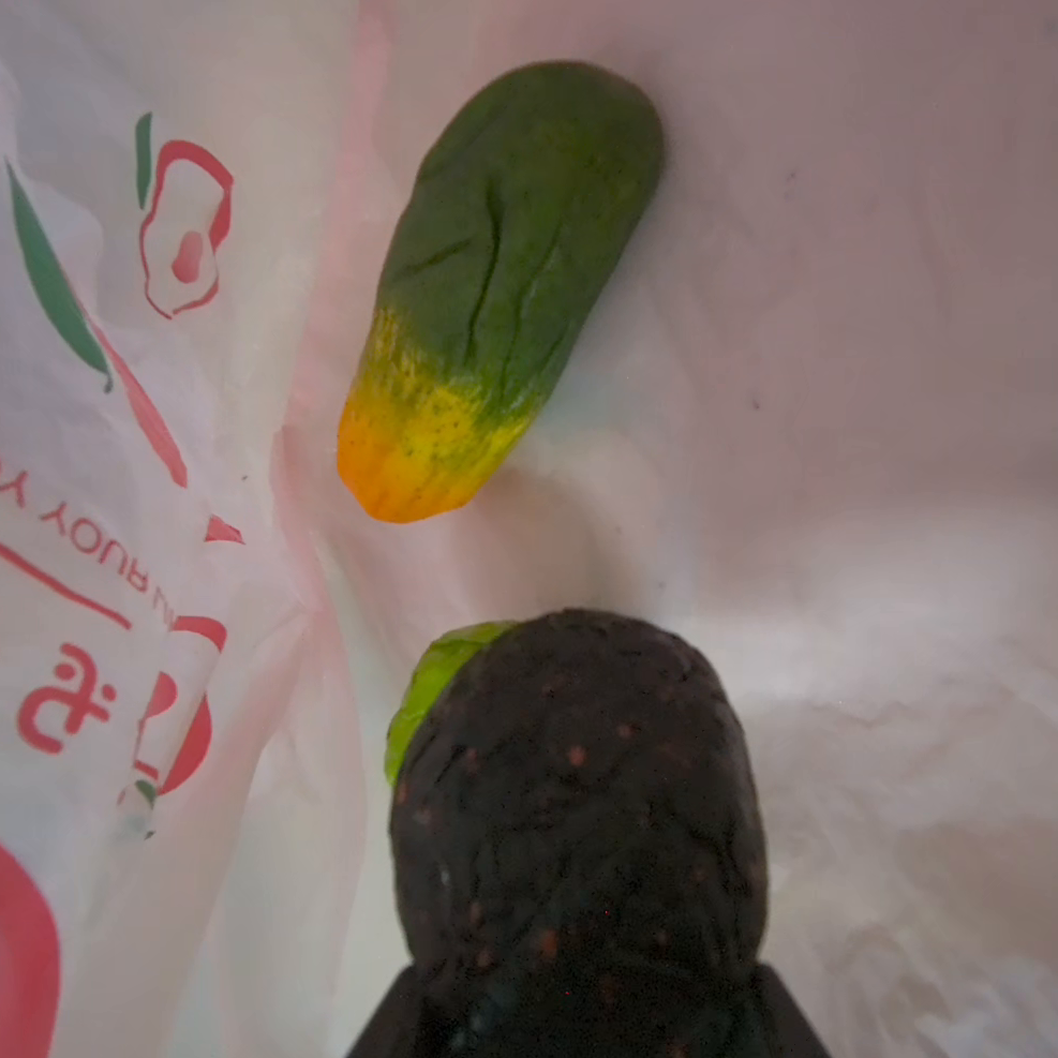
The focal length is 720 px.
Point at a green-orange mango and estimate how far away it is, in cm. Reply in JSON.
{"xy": [502, 280], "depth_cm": 15.5}
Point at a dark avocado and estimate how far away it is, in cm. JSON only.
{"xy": [569, 837], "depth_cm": 7.8}
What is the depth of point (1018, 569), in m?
0.127
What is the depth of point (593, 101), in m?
0.149
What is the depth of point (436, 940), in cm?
7.9
